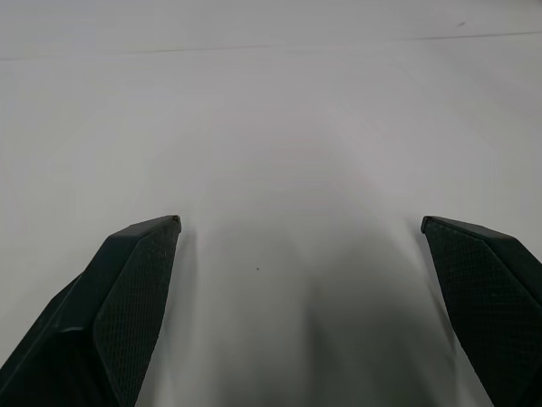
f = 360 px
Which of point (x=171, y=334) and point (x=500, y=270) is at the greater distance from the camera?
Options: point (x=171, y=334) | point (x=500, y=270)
point (x=171, y=334)

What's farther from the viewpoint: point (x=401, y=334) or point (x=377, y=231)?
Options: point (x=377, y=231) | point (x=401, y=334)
point (x=377, y=231)

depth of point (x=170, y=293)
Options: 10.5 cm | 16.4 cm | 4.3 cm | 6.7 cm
10.5 cm

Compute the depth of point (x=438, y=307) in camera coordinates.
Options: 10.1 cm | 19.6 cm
10.1 cm

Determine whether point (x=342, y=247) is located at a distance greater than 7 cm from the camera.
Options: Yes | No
Yes

